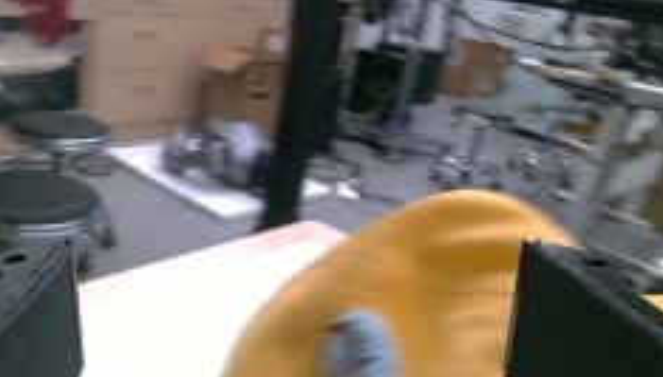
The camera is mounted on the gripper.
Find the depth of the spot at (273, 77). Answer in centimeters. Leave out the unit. 348.8
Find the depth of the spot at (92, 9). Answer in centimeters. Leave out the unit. 293.0
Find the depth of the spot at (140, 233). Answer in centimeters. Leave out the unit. 228.2
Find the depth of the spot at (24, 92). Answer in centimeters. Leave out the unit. 280.9
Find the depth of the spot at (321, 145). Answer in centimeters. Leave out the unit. 386.4
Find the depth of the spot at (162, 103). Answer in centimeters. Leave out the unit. 342.1
